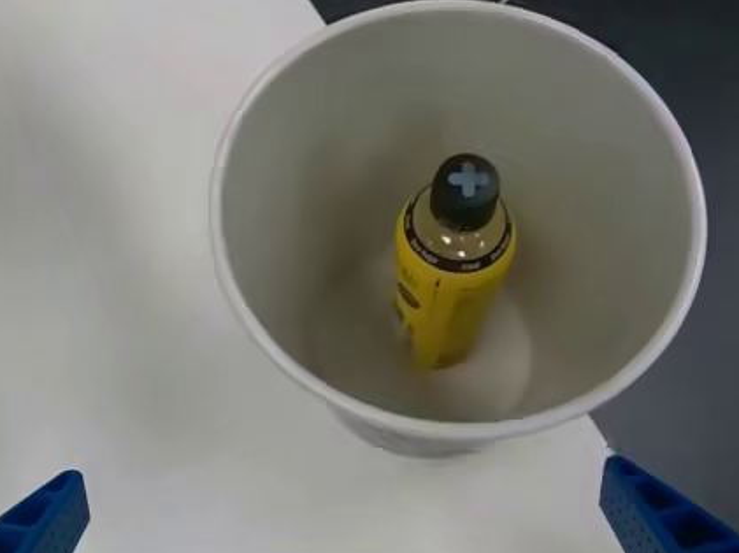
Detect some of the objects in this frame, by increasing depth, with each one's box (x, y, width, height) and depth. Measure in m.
1. yellow bottle: [395, 153, 121, 216]; 0.332 m
2. white bucket: [212, 0, 494, 455]; 0.387 m

